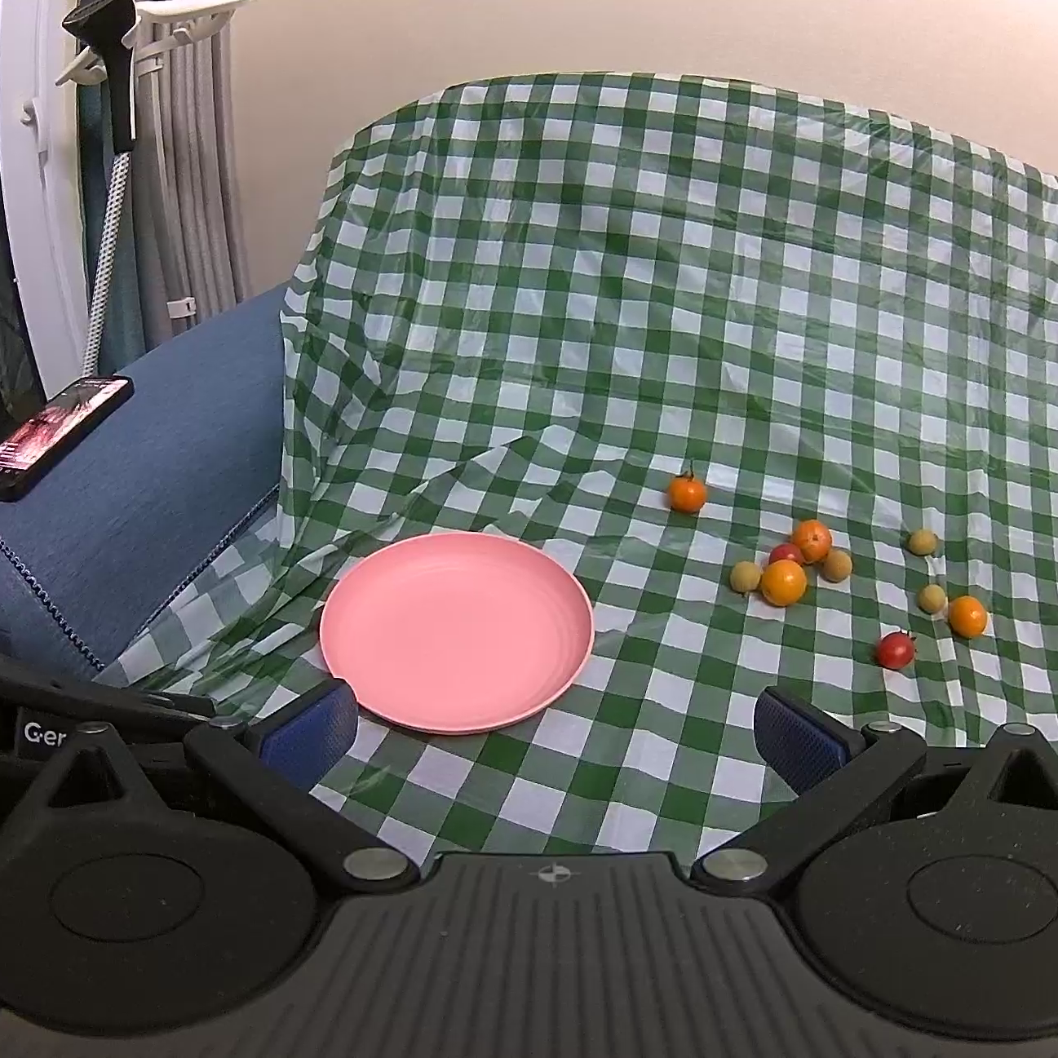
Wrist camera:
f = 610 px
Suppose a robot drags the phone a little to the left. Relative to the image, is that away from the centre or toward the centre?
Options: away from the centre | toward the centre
away from the centre
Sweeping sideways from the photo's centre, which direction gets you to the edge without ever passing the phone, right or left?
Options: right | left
right
